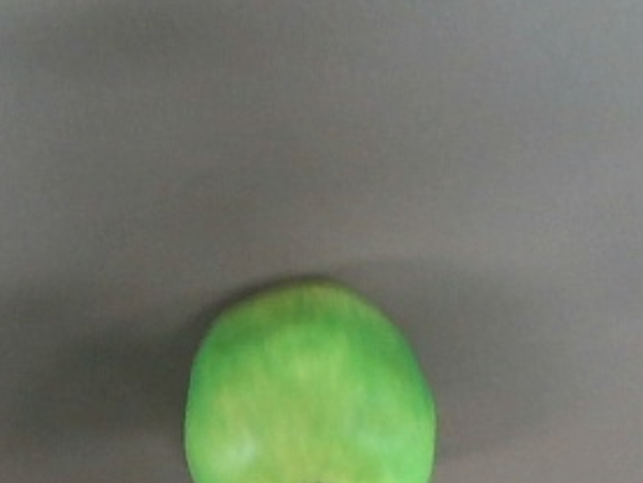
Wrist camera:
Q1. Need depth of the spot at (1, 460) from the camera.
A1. From the viewpoint of this photo, the spot at (1, 460) is 31.9 centimetres away.

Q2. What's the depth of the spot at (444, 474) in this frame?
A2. The picture puts the spot at (444, 474) at a depth of 32.7 centimetres.

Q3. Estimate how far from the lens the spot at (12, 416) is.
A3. The camera sees the spot at (12, 416) at a depth of 31.3 centimetres.

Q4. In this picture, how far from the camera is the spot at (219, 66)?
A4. From where the picture was taken, the spot at (219, 66) is about 27.4 centimetres away.

